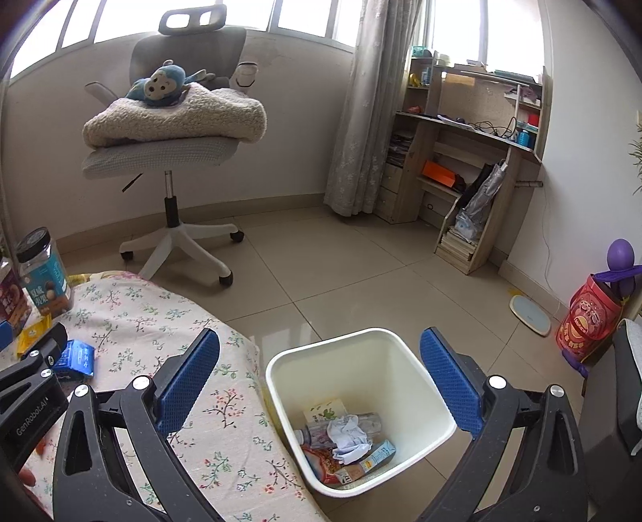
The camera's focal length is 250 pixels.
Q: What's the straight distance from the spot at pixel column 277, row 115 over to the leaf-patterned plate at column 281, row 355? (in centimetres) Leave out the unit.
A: no leaf-patterned plate in this image
Q: Straight-line distance, the spot at pixel column 390, row 402 to the spot at pixel column 196, row 380? (in centimetres) Leave out the unit.
A: 41.9
Q: distance from camera to the white crumpled tissue? (in centimetres) Leave out the unit.
A: 36.1
